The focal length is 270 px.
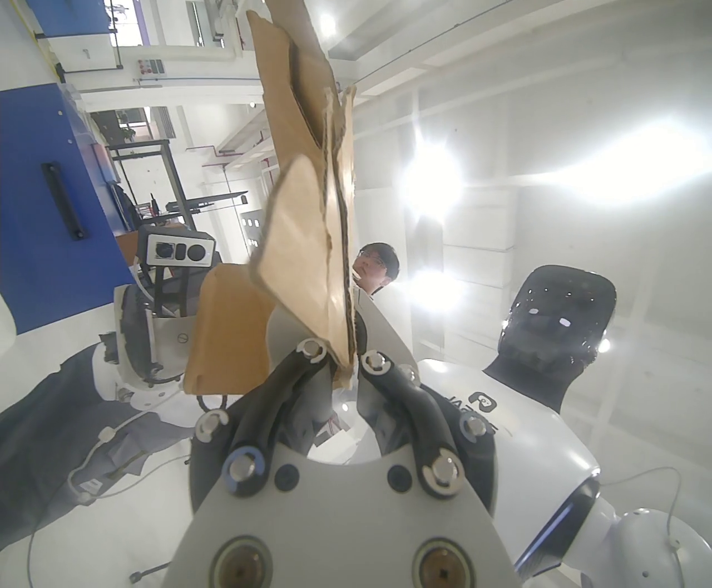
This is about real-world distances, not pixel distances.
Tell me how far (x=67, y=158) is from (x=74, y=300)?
256 mm

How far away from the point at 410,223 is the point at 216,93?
453.0 cm

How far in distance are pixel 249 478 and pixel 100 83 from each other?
6.464 metres

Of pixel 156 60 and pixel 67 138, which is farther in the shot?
pixel 156 60

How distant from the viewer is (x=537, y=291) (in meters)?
0.489

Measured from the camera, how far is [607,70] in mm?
2784

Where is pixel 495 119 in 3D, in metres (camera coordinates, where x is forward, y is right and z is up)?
(3.999, 2.334, 2.707)

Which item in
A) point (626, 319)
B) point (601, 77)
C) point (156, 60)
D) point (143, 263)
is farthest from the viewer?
point (156, 60)

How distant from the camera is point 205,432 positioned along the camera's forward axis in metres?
0.069

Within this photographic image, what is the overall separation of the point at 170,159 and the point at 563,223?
15.107 feet

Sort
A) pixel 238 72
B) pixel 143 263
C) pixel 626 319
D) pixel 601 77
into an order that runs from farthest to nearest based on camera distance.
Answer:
pixel 238 72
pixel 626 319
pixel 601 77
pixel 143 263

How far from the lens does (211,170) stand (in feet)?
22.289

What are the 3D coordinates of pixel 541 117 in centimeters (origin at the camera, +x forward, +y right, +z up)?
(352.2, 273.6, 245.5)

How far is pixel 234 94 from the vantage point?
493.5 centimetres

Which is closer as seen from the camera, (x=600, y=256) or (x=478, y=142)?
(x=600, y=256)

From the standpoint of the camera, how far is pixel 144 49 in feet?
13.076

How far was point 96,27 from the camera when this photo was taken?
310.5cm

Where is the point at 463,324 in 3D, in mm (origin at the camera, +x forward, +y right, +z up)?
(5482, 2432, -655)

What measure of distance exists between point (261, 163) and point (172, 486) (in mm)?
7745

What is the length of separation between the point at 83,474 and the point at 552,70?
214.95 inches

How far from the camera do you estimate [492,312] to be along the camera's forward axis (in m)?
4.952

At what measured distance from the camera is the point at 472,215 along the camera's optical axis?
4.771 meters

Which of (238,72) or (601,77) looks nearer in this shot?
(601,77)
